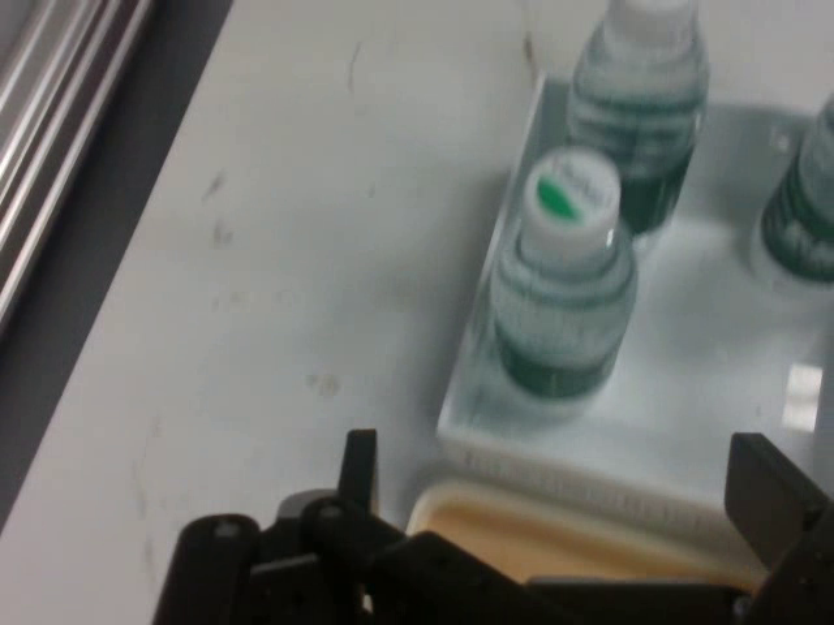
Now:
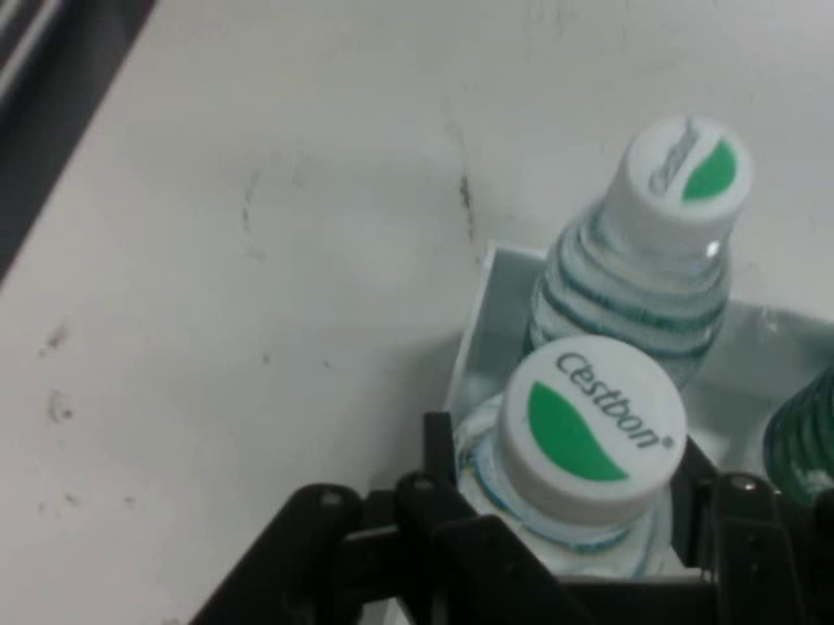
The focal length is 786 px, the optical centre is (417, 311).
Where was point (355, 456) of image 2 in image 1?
[443, 257]
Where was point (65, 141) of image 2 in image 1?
[196, 38]
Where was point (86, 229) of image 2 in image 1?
[227, 100]
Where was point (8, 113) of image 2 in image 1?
[148, 18]
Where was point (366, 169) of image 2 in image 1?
[445, 36]
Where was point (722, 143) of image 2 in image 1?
out of view
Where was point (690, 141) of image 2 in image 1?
out of view
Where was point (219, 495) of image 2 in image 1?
[343, 288]
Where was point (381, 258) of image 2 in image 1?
[458, 107]
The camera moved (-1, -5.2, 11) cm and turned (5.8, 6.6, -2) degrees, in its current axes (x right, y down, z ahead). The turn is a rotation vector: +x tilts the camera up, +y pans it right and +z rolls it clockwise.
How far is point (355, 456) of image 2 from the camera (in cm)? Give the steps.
Same point in image 1: (443, 257)
Lens distortion: small
Corrected for the turn = (443, 257) rotated by (-5.8, -6.6, 2) degrees = (353, 336)
Disparity in y = 336 − 456 = -120 px
Pixels from centre = 336 − 311 = 25 px
Depth = (focal length × move down − pixels from centre × move ahead) ÷ disparity = (786 × (-5.2) − 25 × 11) ÷ (-120) = (-4087.2 − 275) ÷ (-120) = -4362.2 ÷ (-120) = 36.4 cm
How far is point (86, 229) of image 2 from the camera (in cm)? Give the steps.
Same point in image 1: (227, 100)
Lens distortion: small
Corrected for the turn = (227, 100) rotated by (-5.8, -6.6, 2) degrees = (140, 170)
Disparity in y = 170 − 229 = -59 px
Pixels from centre = 170 − 311 = -141 px
Depth = (focal length × move down − pixels from centre × move ahead) ÷ disparity = (786 × (-5.2) − (-141) × 11) ÷ (-59) = (-4087.2 − (-1551)) ÷ (-59) = -2536.2 ÷ (-59) = 43.0 cm
